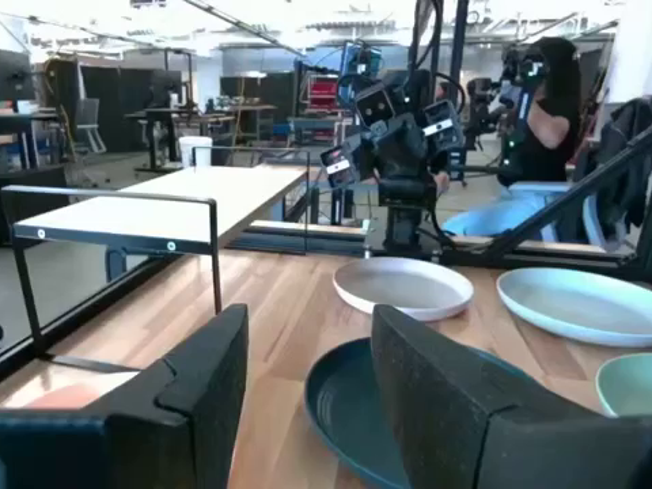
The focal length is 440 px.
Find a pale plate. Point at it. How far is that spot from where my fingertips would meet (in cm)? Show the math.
Where the fingertips would meet: at (316, 324), depth ~ 11.0 cm
Pale plate: at (416, 285), depth ~ 64.1 cm
Ahead = object depth - fingertip depth = 64.1 - 11.0 = 53.1 cm
Right of the fingertips ~ 19.4 cm
Down from the fingertips ~ 3.6 cm
Distance = sqrt(ahead**2 + right**2 + down**2) = sqrt(53.1**2 + 19.4**2 + 3.6**2) = 56.6 cm
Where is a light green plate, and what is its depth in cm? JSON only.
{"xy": [648, 382], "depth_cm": 39.7}
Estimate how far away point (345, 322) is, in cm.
53.6
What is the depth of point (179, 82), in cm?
451.0
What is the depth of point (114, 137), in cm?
460.4
